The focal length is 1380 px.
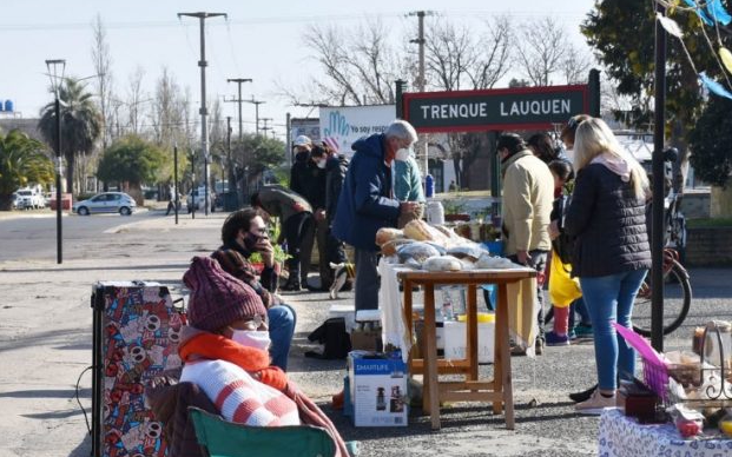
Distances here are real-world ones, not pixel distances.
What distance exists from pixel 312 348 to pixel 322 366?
0.75 metres

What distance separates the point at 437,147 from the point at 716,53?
115ft

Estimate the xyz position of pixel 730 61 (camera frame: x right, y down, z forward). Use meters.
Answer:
(1.25, -0.57, 4.79)

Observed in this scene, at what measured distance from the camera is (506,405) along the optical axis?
833 centimetres

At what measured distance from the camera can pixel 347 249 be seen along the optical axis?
18.4m

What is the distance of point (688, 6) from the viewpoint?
5298 millimetres

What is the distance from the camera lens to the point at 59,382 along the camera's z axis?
1068cm

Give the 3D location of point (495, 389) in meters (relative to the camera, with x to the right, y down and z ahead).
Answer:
(0.81, 1.01, 8.65)

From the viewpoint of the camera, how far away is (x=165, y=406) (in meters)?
4.72

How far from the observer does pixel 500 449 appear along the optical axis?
25.4 ft

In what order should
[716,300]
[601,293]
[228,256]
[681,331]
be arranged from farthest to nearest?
[716,300], [681,331], [601,293], [228,256]

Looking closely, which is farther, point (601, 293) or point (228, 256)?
point (601, 293)

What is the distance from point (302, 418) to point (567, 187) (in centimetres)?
841

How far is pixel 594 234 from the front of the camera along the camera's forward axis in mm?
8106

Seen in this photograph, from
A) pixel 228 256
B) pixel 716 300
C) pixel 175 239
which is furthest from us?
pixel 175 239

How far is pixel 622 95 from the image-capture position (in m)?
29.7

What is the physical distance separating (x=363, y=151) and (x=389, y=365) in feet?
8.66

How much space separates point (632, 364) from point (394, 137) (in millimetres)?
2838

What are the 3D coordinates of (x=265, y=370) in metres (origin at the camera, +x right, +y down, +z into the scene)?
(-0.36, 0.50, 4.87)

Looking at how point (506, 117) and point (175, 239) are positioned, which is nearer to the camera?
point (506, 117)

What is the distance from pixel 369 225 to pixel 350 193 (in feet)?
0.94

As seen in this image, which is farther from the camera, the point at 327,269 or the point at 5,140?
the point at 5,140

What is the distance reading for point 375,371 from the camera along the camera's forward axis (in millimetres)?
8310
